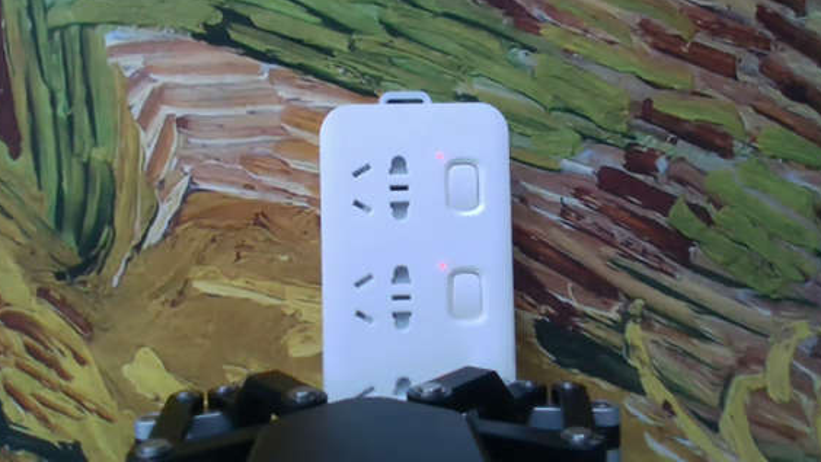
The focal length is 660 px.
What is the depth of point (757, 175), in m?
0.289
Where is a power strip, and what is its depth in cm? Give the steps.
Location: (414, 153)
Edges: (322, 247), (510, 243)
Apparent size = √((510 − 322)² + (247 − 243)²) = 188 px
Physical size ≈ 7.2 cm
Distance = focal length × physical size / apparent size = 660 × 7.2 / 188 = 25.3 cm
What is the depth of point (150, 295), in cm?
27.0
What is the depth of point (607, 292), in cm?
28.3
